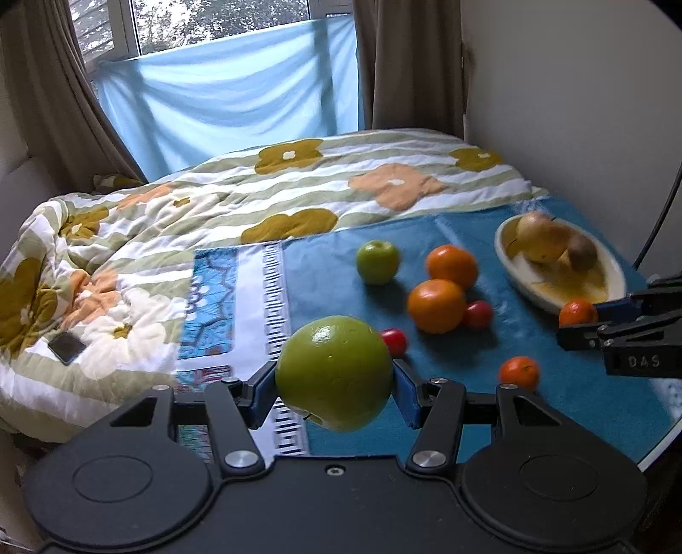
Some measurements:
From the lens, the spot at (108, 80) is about 97.4 cm away.
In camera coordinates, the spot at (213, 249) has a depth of 43.4 cm.
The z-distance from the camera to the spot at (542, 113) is 85.3 cm.
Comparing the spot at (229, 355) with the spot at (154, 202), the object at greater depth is the spot at (154, 202).
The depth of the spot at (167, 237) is 85.7 cm.
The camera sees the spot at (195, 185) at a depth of 105.5 cm.
